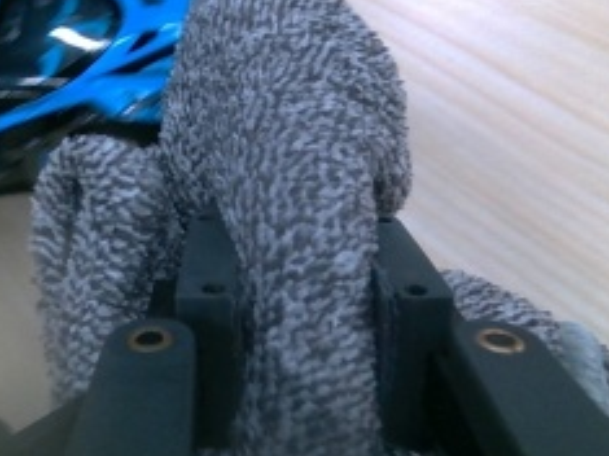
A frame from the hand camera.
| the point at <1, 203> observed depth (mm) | 196 |
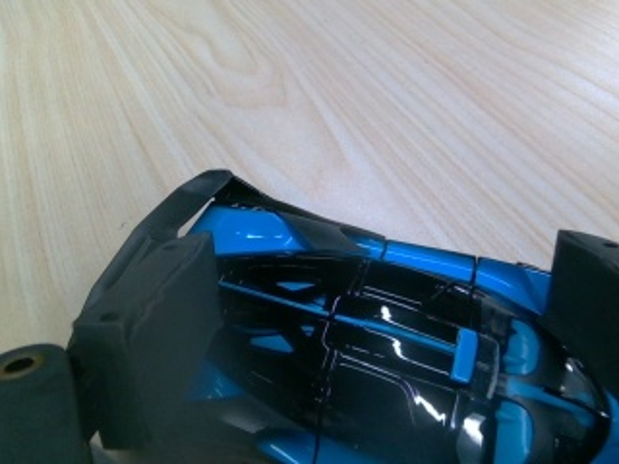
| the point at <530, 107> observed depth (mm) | 165 |
